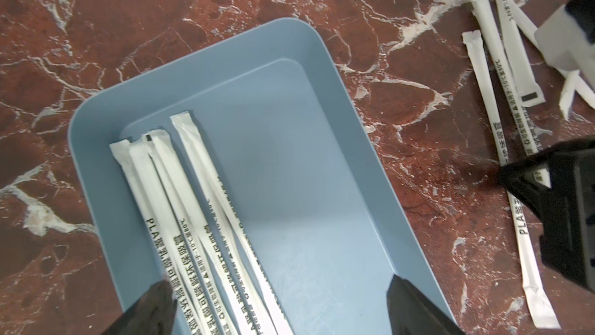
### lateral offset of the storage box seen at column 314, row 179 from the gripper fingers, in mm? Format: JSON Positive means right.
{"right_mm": 27}

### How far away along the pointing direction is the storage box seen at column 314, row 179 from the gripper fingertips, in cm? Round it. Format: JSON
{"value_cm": 11}

